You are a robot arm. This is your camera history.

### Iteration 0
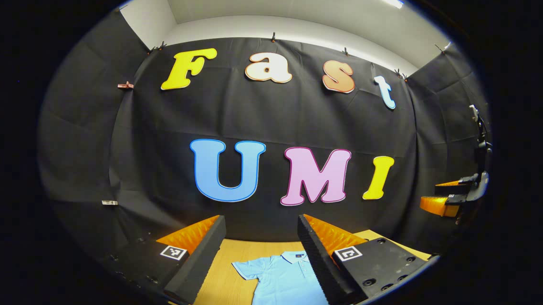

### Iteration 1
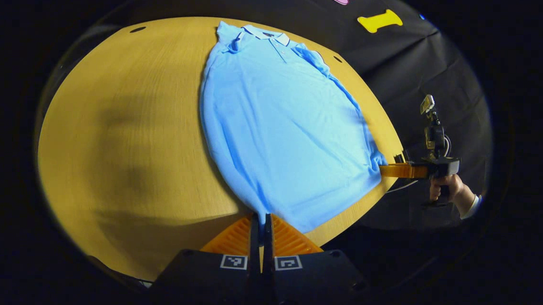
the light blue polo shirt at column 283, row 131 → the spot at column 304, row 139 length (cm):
3.5
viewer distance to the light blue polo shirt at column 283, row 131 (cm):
20.1
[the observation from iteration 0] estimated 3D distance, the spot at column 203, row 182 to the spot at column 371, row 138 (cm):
92.1
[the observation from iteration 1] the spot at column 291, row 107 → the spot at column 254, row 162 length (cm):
12.4
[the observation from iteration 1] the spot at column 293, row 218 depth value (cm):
15.8
